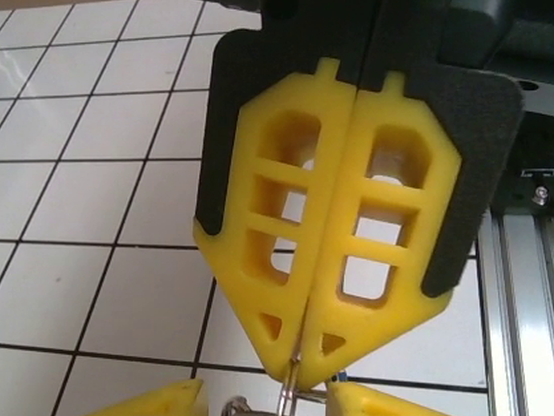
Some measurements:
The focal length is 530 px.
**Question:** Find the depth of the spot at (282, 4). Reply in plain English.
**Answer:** Relative to the camera, the spot at (282, 4) sits at a depth of 0.096 meters.

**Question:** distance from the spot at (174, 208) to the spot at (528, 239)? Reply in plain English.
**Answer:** Going straight from the spot at (174, 208) to the spot at (528, 239) covers 0.290 meters.

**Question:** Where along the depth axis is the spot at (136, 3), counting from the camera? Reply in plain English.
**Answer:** The distance from the camera to the spot at (136, 3) is 0.698 meters.

